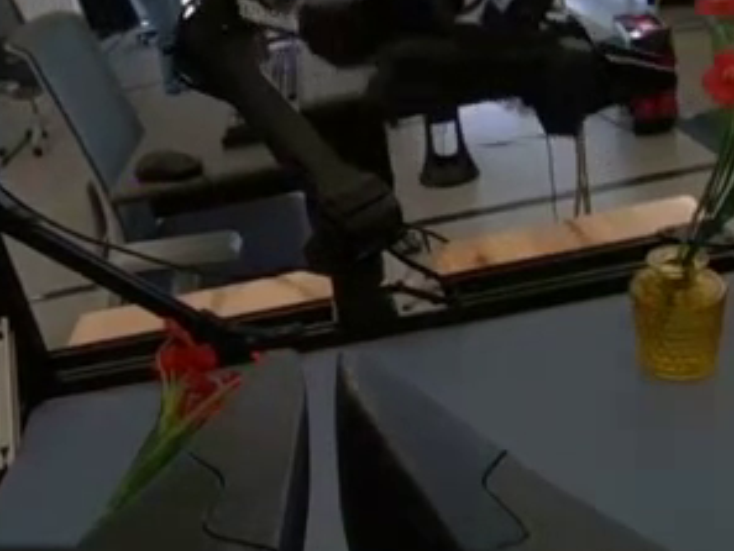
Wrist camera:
If I'm looking through this camera, how far away is the surface at 320,455? (in inches) Number only.
=> 27.2
If I'm looking through this camera, how far away is the surface at 23,300? (in inches) Number only.
=> 31.1
If I'm looking through this camera, how far away is the surface at 149,507? (in inches) Number only.
=> 2.5
If I'm looking through this camera, how far away is the surface at 13,102? (in inches) Number only.
=> 189.1
If I'm looking through this camera, how far away is the surface at 577,406? (in inches) Number only.
=> 27.9
If I'm looking through this camera, how far away is the surface at 245,495? (in inches) Number only.
=> 2.6
Taking depth into account, what's the distance between the surface at 149,507 and the surface at 13,102? (in inches) Number only.
=> 210.9
